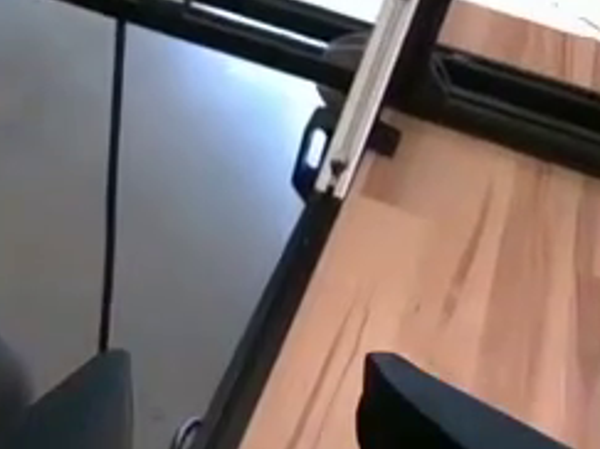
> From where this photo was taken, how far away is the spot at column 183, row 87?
Roughly 5.9 ft.
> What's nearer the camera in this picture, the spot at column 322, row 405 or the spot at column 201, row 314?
It's the spot at column 322, row 405.
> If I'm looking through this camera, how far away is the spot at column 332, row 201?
About 1.7 ft.
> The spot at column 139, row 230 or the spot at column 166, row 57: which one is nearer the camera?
Closer: the spot at column 139, row 230
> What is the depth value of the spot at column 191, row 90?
The camera is 5.9 ft from the spot at column 191, row 90.
